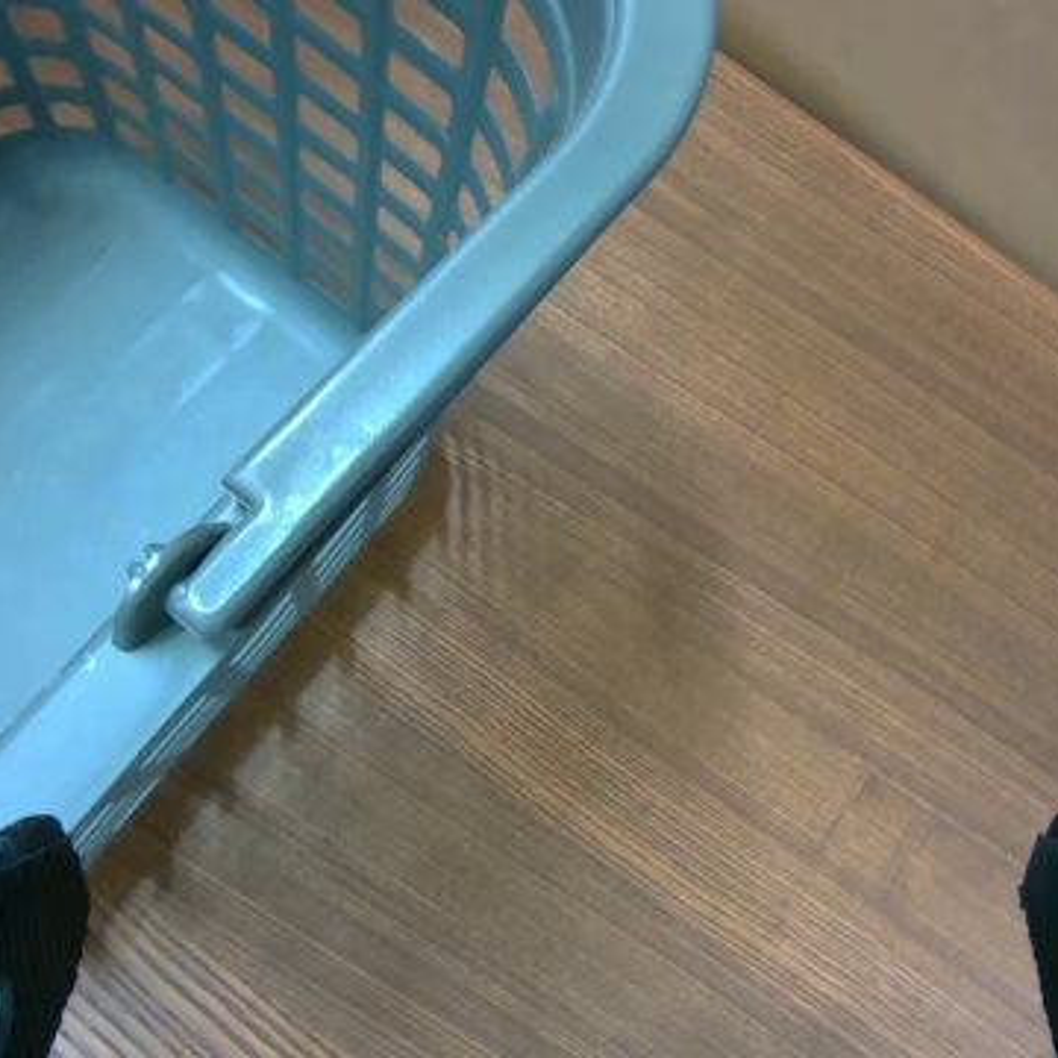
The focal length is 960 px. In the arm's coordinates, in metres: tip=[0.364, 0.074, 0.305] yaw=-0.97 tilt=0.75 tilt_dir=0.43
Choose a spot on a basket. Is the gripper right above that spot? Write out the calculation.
Basket: at (83, 265)
Spot straight below the gripper: (438, 817)
Gap right in the image ≈ -0.161 m
Gap up in the image ≈ 0.224 m
Image right, in the arm's axes = (cos(yaw), sin(yaw)) = (cos(-0.97), sin(-0.97)) = (0.565, -0.825)
Image up, in the arm's axes = (-sin(yaw), cos(yaw)) = (0.825, 0.565)
Move = gap right * image right + gap up * image up = -0.161 * (0.565, -0.825) + 0.224 * (0.825, 0.565) = (0.094, 0.259) m
Goal = tip + move = (0.364, 0.074) + (0.094, 0.259) = (0.458, 0.333) m
Distance to move = sqrt(0.094^2 + 0.259^2) = 0.276 m
Lined up (within 0.02 m)? 0.276 >= 0.02, so no
